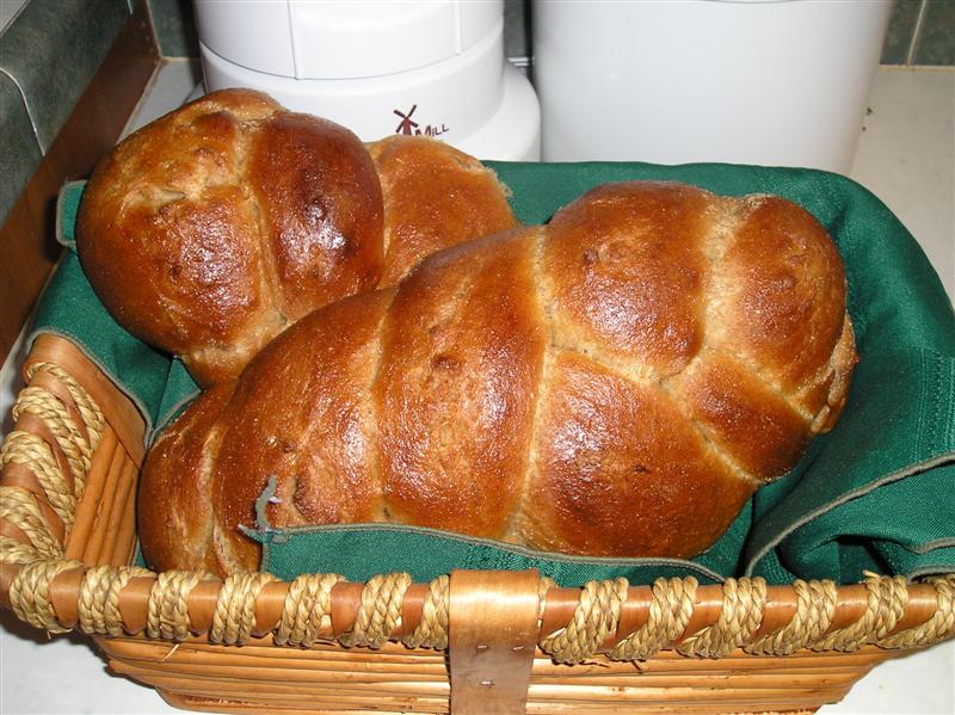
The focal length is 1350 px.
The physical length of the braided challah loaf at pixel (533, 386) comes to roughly 27 cm.
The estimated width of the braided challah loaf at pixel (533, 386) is 12 cm.
